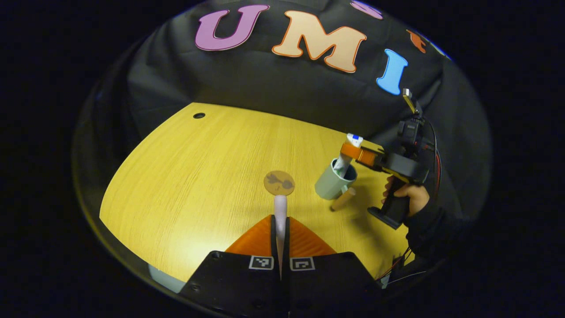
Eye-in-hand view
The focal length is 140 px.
The actual distance between the pale green cup located at <332, 182> and the toothpaste located at <341, 165> is close to 52 mm.
The estimated depth of pixel <311, 67> from the camera is 446 mm.
In this image, the depth of the pale green cup located at <332, 182> is roughly 333 mm.
Judging by eye, the toothpaste located at <341, 165> is 322 mm from the camera.
The estimated depth of the toothbrush located at <280, 207> from the camera is 137 mm.
The estimated depth of pixel <215, 83> from the camera is 500 mm.
Of the round coaster located at <279, 182> and pixel <190, 199>, the more distant from the viewpoint is the round coaster located at <279, 182>.
The camera sees pixel <333, 230> at a depth of 306 mm.
